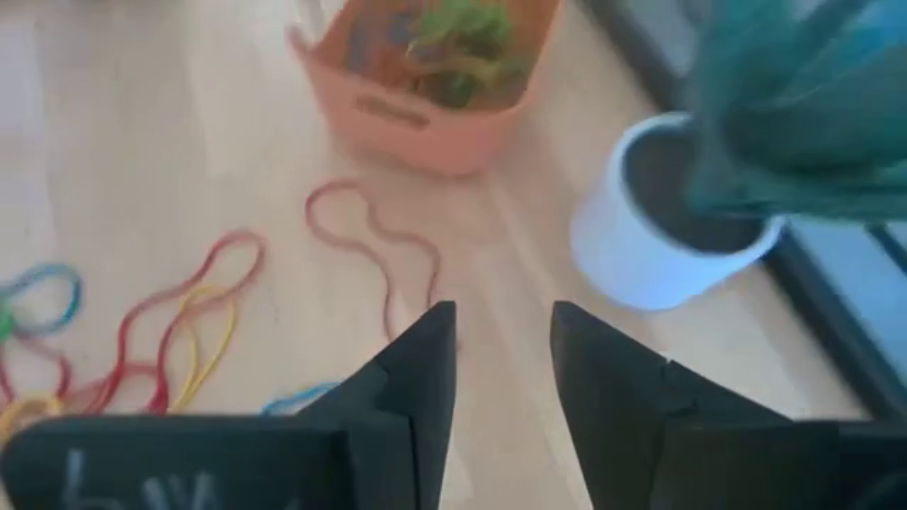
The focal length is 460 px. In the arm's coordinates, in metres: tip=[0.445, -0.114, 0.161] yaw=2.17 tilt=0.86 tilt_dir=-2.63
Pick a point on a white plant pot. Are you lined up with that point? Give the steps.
White plant pot: at (641, 267)
Spot straight below the gripper: (440, 430)
Error right in the picture: about 0.107 m
Error up in the picture: about 0.081 m
Picture right, in the arm's axes = (cos(yaw), sin(yaw)) = (cos(2.17), sin(2.17)) = (-0.564, 0.826)
Picture up, in the arm's axes = (-sin(yaw), cos(yaw)) = (-0.826, -0.564)
Move = error right * picture right + error up * picture up = 0.107 * (-0.564, 0.826) + 0.081 * (-0.826, -0.564) = (-0.127, 0.043) m
New position = tip + move = (0.445, -0.114) + (-0.127, 0.043) = (0.318, -0.071) m
Length of the move = sqrt((-0.127)^2 + 0.043^2) = 0.134 m
Lined up (within 0.02 m)? 0.134 >= 0.02, so no
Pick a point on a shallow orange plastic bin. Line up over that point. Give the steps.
Shallow orange plastic bin: at (448, 142)
Spot straight below the gripper: (440, 430)
Error right in the picture: about -0.003 m
Error up in the picture: about 0.153 m
Picture right, in the arm's axes = (cos(yaw), sin(yaw)) = (cos(2.17), sin(2.17)) = (-0.564, 0.826)
Picture up, in the arm's axes = (-sin(yaw), cos(yaw)) = (-0.826, -0.564)
Move = error right * picture right + error up * picture up = -0.003 * (-0.564, 0.826) + 0.153 * (-0.826, -0.564) = (-0.125, -0.089) m
New position = tip + move = (0.445, -0.114) + (-0.125, -0.089) = (0.320, -0.203) m
Length of the move = sqrt((-0.125)^2 + (-0.089)^2) = 0.153 m
Lined up already (within 0.02 m)? 0.153 >= 0.02, so no
